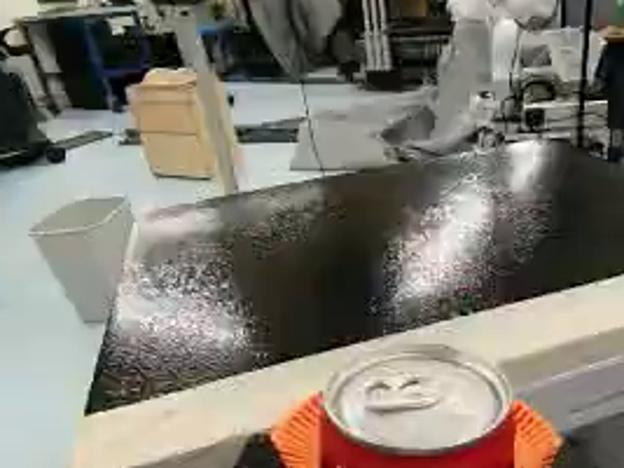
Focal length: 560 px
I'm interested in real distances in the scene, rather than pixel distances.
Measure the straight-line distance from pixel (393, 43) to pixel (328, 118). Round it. Approximately 1.6 m.
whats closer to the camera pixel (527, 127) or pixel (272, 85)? Pixel (527, 127).
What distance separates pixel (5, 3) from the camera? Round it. Approximately 6.6 m.
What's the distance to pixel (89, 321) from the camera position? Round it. Approximately 2.2 m.
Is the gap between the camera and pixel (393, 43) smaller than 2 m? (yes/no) No.
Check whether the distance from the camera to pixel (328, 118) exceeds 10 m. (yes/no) No.
